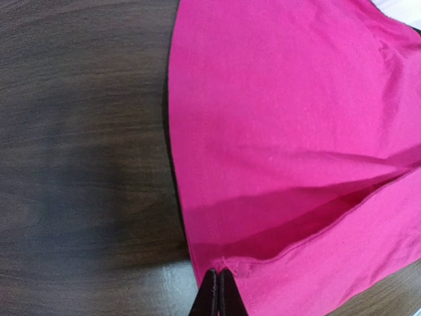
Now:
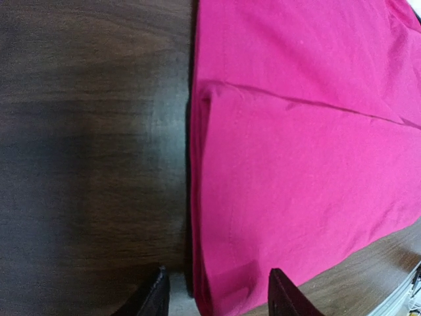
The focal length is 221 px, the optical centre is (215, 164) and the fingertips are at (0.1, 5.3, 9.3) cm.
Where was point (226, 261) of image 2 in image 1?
out of view
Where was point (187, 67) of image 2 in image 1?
[178, 219]
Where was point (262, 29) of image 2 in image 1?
[233, 159]
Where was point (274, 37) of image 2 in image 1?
[245, 163]
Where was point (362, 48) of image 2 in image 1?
[347, 114]
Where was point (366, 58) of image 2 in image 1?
[353, 122]
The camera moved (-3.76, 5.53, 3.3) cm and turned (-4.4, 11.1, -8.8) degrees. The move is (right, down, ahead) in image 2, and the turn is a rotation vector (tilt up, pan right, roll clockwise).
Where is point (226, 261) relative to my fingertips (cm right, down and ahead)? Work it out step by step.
In image 1: out of view, so can't triangulate
Depth ≈ 10.4 cm
Right of the camera ≈ 0.5 cm
Down from the camera ≈ 4.9 cm
From the fingertips = (right, down, depth) − fingertips = (0.5, 4.9, 10.4) − (0.1, 5.3, 9.3) = (0.4, -0.4, 1.1) cm
Between the fingers? maybe
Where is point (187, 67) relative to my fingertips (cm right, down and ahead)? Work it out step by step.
In image 1: (178, 219)
Lens distortion: small
Corrected for the turn = (178, 219) rotated by (4.4, -11.1, 8.8) degrees = (126, 194)
Shift in y = 194 − 67 = 127 px
Pixels from centre = 194 − 164 = 30 px
Depth = (focal length × move down − pixels from centre × move ahead) ÷ shift = (221 × 5.53 − 30 × 3.3) ÷ 127 = (1222.13 − 99) ÷ 127 = 1123.13 ÷ 127 = 8.8 cm
Right of the camera ≈ -1.2 cm
Down from the camera ≈ -4.2 cm
From the fingertips = (right, down, depth) − fingertips = (-1.2, -4.2, 8.8) − (0.1, 5.3, 9.3) = (-1.3, -9.5, -0.5) cm
Between the fingers? no
